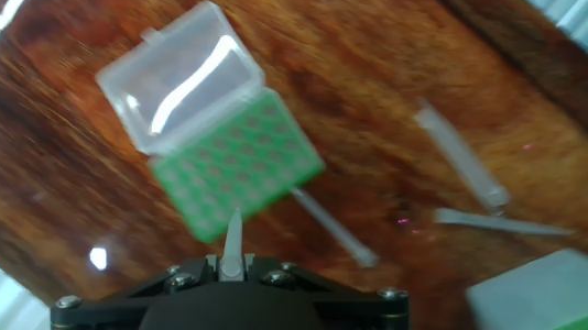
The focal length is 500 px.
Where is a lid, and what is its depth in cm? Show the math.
Location: (183, 80)
Edge pixels: (120, 118), (239, 41)
Apparent span = √((239 - 120)² + (118 - 41)²) = 142 px
Real span ≈ 15.9 cm
Depth = focal length × real span / apparent span = 500 × 15.9 / 142 = 56.0 cm
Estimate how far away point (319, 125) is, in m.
0.554
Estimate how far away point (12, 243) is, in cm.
57.8
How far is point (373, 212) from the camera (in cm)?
56.1
